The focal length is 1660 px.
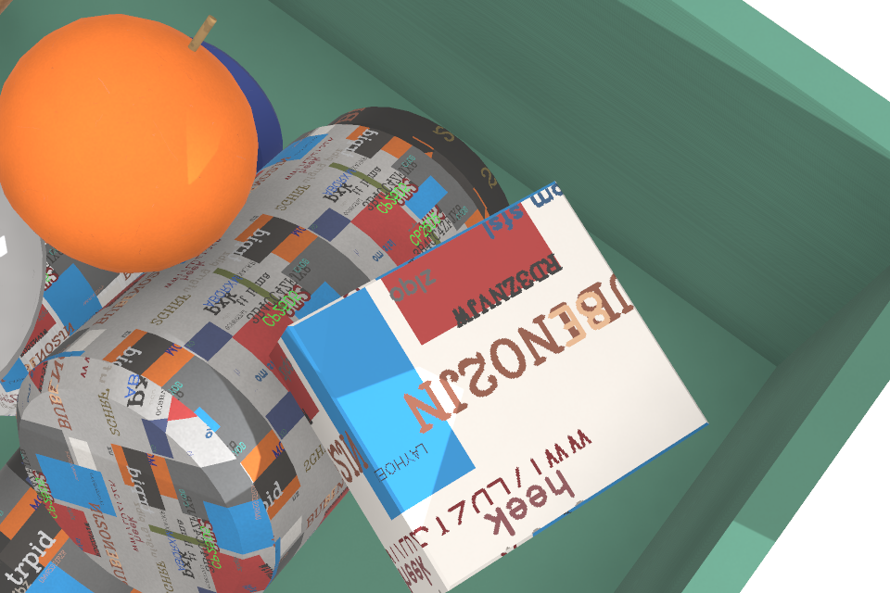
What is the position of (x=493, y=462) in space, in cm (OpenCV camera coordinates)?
(1.2, 4.1, 40.8)

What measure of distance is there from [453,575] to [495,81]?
19.9 cm

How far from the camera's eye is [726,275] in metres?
0.555

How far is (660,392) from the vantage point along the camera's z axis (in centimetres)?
42.6

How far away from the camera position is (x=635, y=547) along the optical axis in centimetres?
59.0

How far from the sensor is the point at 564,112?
0.524m

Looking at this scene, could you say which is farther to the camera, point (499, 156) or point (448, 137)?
point (499, 156)

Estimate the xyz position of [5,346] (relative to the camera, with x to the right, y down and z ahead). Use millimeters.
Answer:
(-121, 14, 456)

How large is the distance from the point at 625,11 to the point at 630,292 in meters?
0.198

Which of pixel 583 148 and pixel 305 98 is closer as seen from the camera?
pixel 583 148

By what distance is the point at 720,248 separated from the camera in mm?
536

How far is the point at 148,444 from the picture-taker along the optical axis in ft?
1.379

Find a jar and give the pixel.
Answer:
(197,382)

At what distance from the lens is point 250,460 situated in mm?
418

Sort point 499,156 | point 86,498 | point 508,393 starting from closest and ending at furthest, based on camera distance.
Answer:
point 508,393, point 86,498, point 499,156

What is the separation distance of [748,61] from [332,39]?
0.822ft

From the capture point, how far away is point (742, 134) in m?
0.446

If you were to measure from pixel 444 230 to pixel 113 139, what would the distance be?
0.372 ft
